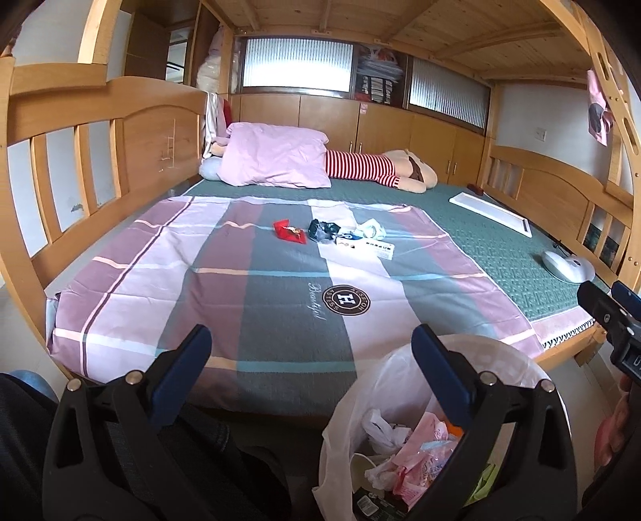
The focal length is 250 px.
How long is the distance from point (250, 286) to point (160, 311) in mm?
164

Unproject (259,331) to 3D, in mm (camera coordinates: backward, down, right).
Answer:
(-332, 104, -72)

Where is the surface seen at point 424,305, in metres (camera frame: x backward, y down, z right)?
(-0.403, 0.086, 0.204)

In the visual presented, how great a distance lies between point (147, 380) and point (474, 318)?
480 millimetres

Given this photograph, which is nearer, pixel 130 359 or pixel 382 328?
pixel 130 359

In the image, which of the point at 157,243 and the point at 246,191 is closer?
the point at 157,243

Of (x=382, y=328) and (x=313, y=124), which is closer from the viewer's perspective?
(x=382, y=328)

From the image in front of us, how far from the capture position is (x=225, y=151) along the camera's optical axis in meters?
0.948

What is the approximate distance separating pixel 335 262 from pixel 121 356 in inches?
16.78

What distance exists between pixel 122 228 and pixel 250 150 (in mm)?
650

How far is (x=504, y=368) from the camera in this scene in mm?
208

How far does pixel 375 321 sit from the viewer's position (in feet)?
1.202

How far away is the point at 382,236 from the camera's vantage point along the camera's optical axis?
585mm

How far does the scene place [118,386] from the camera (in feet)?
0.177

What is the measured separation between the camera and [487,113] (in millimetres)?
1281

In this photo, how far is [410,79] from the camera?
1.249 metres

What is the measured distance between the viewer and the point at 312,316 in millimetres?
367
